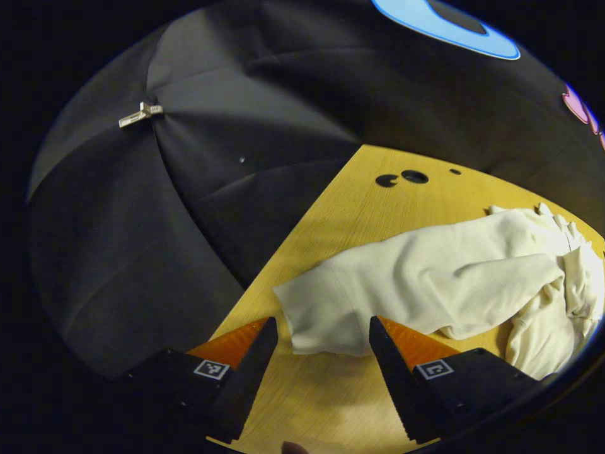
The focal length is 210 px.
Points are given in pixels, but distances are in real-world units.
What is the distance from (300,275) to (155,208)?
412 millimetres

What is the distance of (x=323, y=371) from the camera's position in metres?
0.135

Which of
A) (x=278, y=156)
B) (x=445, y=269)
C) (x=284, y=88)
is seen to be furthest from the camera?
(x=278, y=156)

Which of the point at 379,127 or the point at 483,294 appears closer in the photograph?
the point at 483,294

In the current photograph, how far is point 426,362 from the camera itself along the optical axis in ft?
0.208

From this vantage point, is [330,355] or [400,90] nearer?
[330,355]

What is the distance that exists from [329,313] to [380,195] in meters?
0.234

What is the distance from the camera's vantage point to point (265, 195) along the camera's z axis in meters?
0.520

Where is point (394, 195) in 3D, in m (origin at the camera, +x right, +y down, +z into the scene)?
(0.153, -0.060, 0.308)

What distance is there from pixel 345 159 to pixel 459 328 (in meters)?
0.495

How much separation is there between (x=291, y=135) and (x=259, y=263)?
1.438 feet

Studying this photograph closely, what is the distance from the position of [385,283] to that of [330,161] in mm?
406

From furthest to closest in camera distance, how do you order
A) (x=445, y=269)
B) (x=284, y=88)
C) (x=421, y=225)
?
(x=284, y=88)
(x=421, y=225)
(x=445, y=269)

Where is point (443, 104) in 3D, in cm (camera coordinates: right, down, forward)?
(26.8, -28.1, 25.4)

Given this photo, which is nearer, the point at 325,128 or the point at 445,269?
the point at 445,269

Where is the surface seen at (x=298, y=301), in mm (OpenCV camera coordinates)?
(-5, 83, 186)

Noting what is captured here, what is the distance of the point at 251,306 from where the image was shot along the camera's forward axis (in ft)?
0.636

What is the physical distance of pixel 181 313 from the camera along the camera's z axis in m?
0.464

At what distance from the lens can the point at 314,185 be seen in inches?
21.03

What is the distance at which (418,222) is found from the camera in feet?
0.834

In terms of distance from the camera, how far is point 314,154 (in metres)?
0.484

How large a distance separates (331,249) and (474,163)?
1.449 feet

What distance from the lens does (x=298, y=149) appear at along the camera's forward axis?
0.468 metres
